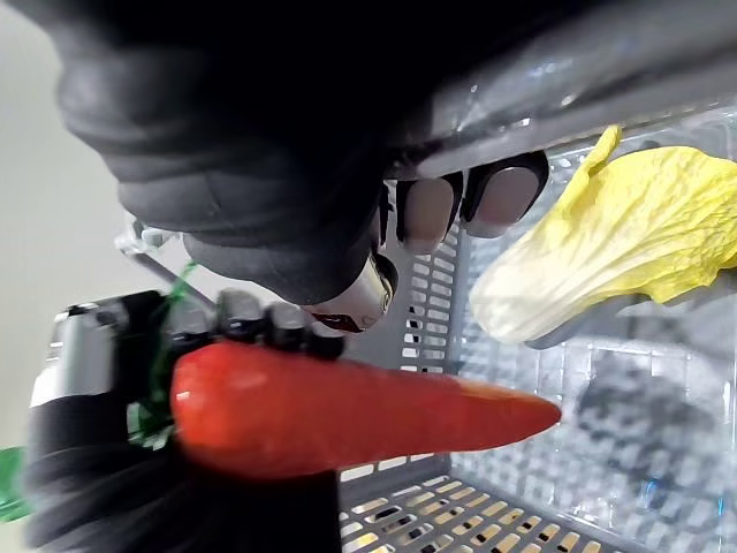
Q1. From where the camera sits, does the point at <389, 148> lie nearer than the point at <525, 331>? (Y/N)
A1. Y

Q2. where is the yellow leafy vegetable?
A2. it's lying inside the grey plastic basket.

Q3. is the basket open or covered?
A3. the basket is open at the top.

Q4. The yellow cabbage near <609, 229> is how far from the camera in cm?
A4. about 22.4 centimetres

Q5. Is the gap between the camera and the point at <288, 269> smaller than 3 centimetres? (Y/N)
A5. N

Q6. Between the point at <68, 27> and the point at <325, 280>, what's closest to the camera?
A6. the point at <68, 27>

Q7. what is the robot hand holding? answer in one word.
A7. carrot

